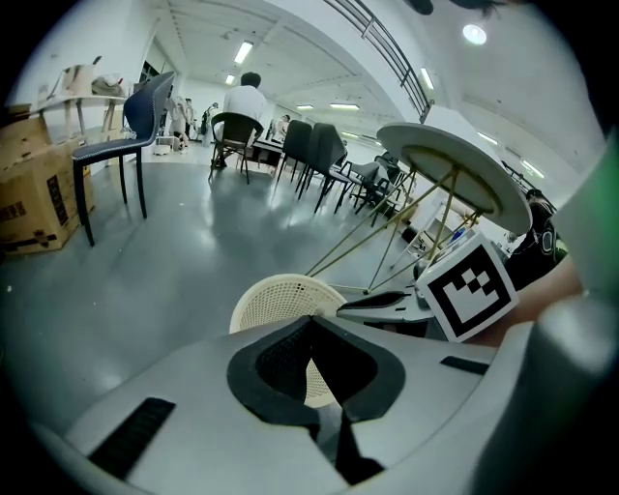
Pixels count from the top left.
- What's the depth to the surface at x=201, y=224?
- around 74.7cm
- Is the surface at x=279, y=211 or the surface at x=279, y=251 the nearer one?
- the surface at x=279, y=251
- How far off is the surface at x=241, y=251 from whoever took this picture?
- around 71.2cm
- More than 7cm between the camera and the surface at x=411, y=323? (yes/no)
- yes
